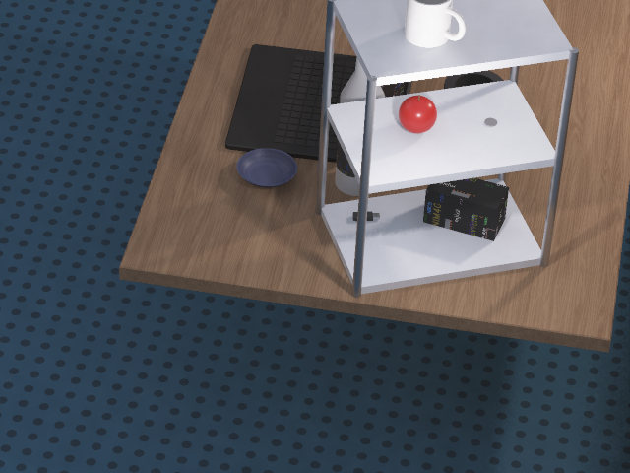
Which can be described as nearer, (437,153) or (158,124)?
(437,153)

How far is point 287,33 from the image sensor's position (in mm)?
4431

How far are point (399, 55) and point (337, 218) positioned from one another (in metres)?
0.447

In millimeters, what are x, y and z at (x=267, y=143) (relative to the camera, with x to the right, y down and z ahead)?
(-84, -164, 4157)

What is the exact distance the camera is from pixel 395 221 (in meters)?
4.005

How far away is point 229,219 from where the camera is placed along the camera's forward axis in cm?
401.4

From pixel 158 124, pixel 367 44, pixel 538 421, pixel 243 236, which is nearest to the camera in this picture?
pixel 367 44

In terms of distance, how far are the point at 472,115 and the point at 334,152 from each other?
1.138 ft

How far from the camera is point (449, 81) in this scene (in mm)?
4259

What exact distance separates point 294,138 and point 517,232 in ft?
1.468

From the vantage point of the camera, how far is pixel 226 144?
13.624 ft

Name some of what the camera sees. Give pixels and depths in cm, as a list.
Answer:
- bowl (267, 168): 411.7 cm
- mug (431, 23): 363.2 cm

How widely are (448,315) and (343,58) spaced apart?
0.701m

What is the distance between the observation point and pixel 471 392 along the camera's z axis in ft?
15.095

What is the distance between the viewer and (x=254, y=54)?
4.356m

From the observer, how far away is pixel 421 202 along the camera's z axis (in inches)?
159.29

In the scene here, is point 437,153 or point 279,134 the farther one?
point 279,134

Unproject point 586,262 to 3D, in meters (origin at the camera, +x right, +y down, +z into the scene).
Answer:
(0.455, 0.044, 3.968)
